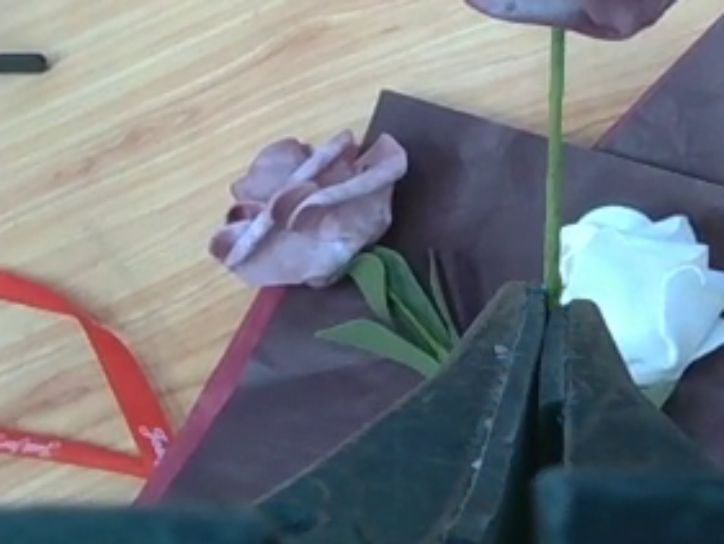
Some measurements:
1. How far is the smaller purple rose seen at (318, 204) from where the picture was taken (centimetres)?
29.0 centimetres
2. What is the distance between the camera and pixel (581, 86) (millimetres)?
310 millimetres
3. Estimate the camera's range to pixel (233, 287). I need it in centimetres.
34.3 centimetres
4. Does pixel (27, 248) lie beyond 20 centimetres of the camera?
yes
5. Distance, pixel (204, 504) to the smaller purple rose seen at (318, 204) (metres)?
0.082 metres
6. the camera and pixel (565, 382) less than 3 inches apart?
no
